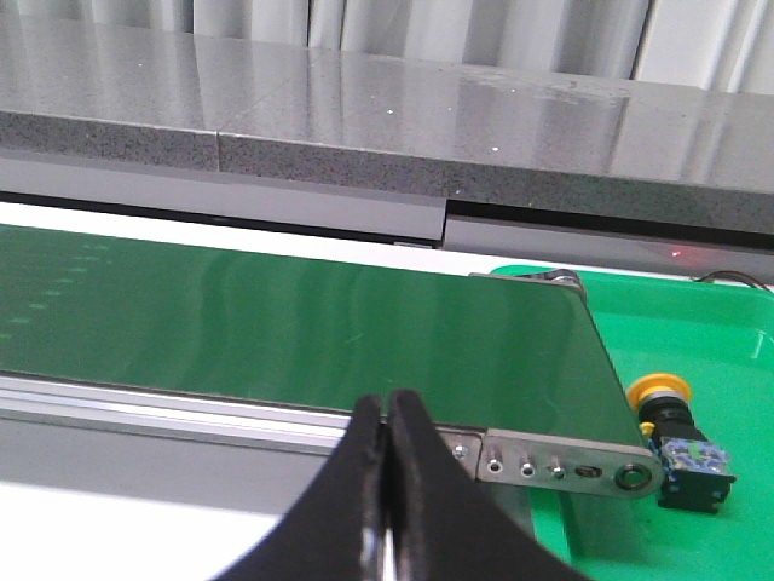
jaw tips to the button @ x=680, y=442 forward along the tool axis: 0.181m.
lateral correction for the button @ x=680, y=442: Right.
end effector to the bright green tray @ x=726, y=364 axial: 0.305m.
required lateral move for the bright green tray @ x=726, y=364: Right.
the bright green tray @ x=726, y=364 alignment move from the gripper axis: Right: 0.254m; down: 0.150m.
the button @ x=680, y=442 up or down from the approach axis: Down.
